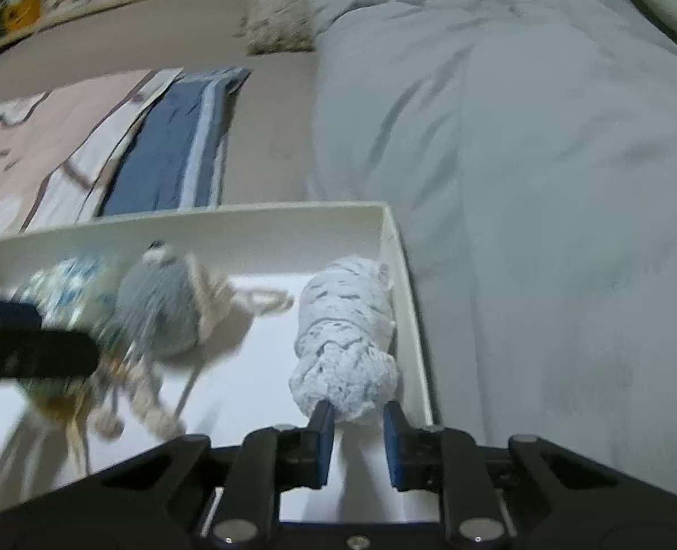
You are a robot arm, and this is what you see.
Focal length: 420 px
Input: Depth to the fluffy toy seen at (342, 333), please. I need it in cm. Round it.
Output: 15 cm
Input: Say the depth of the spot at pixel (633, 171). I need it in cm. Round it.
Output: 12 cm
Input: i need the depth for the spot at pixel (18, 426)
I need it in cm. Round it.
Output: 18 cm
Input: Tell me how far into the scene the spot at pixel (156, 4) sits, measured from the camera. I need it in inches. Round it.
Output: 30 in
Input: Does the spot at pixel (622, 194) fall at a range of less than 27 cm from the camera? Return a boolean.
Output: true
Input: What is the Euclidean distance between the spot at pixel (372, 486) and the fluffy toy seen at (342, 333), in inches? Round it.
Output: 3 in
